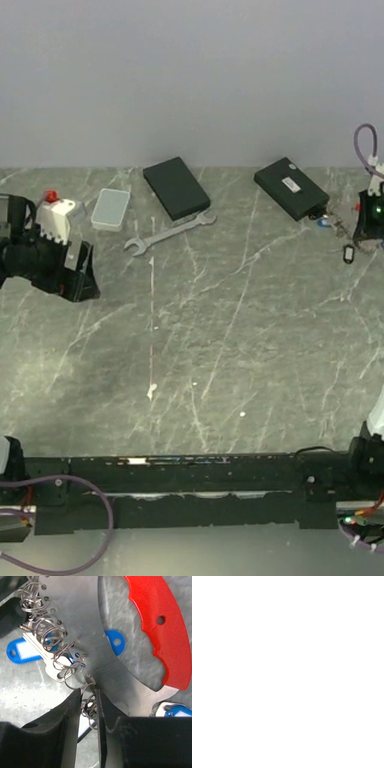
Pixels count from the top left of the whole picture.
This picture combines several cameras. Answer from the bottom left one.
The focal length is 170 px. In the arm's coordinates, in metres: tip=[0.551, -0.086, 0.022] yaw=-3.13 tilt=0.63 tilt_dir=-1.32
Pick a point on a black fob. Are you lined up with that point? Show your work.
Black fob: at (4, 616)
Going straight down, the gripper lands at: (90, 690)
Error right in the image ≈ -0.070 m
Error up in the image ≈ 0.064 m
Image right, in the arm's axes = (cos(yaw), sin(yaw)) = (cos(-3.13), sin(-3.13)) = (-1.000, -0.012)
Image up, in the arm's axes = (-sin(yaw), cos(yaw)) = (0.012, -1.000)
Move = error right × image right + error up × image up = -0.070 × (-1.000, -0.012) + 0.064 × (0.012, -1.000) = (0.071, -0.063) m
Goal = tip + move = (0.551, -0.086) + (0.071, -0.063) = (0.622, -0.149) m
Length of the move = √(0.071² + (-0.063)²) = 0.095 m
Lined up (within 0.02 m)? 0.095 ≥ 0.02, so no
